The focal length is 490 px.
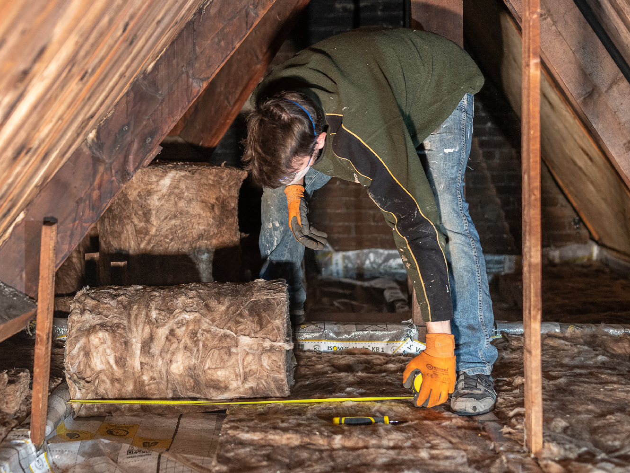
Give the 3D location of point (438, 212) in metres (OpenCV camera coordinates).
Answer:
(0.41, -0.08, 1.66)

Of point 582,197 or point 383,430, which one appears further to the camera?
point 582,197

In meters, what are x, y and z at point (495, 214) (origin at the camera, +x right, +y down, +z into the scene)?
(1.48, -0.18, 4.11)

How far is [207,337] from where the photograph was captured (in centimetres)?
157

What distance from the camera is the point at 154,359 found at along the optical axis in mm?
1560

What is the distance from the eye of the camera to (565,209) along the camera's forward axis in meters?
4.07

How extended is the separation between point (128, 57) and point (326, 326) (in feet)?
4.21

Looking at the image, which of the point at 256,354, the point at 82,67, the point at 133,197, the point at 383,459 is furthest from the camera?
the point at 133,197

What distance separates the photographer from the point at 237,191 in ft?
8.02

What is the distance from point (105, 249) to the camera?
90.3 inches

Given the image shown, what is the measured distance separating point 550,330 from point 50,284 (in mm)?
1894

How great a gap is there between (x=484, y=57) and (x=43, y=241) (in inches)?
135

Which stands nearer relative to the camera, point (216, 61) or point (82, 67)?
point (82, 67)

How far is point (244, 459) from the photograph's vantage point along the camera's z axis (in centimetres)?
126

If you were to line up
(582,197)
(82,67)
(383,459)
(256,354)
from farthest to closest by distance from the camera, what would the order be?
1. (582,197)
2. (256,354)
3. (383,459)
4. (82,67)

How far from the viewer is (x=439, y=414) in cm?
150

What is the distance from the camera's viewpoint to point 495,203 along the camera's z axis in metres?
4.10

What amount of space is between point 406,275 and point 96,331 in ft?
9.54

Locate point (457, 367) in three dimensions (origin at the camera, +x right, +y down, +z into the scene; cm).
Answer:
(47, 43, 162)

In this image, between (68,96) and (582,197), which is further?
(582,197)

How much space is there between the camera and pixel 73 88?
108 centimetres

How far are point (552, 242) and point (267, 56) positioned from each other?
2784 millimetres

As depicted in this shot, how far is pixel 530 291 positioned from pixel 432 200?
364 mm
